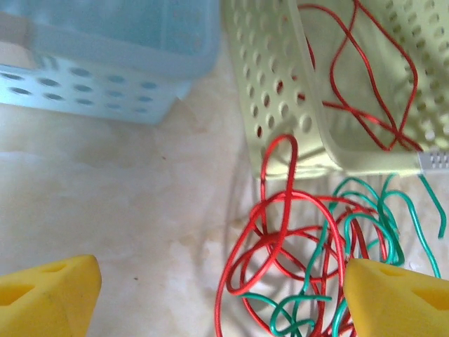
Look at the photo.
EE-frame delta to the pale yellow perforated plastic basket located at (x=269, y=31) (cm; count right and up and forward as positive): [2.7, 7.5, 11.2]
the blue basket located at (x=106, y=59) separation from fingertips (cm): 8.4
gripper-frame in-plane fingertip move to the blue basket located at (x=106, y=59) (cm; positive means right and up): [-4.0, 6.5]
